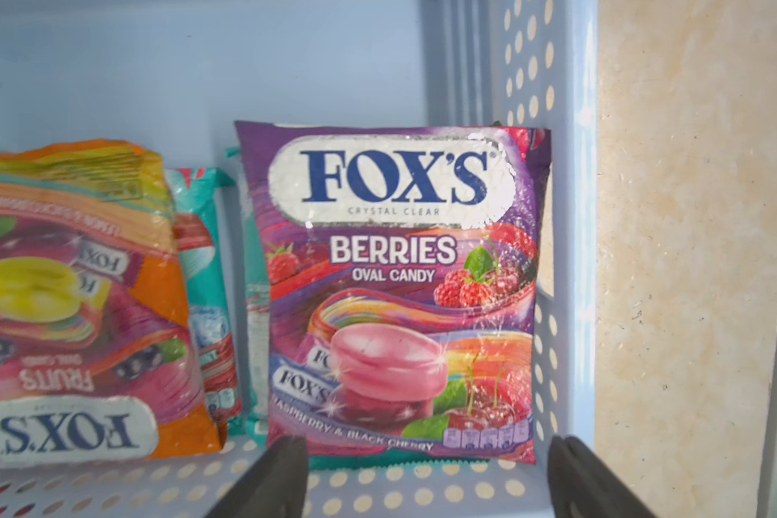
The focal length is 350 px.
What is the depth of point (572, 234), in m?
0.13
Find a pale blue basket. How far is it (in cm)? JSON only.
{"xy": [154, 26], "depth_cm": 18.4}
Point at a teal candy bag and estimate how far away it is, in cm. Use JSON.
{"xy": [192, 184], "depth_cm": 17.8}
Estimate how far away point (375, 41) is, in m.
0.19
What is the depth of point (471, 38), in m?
0.19
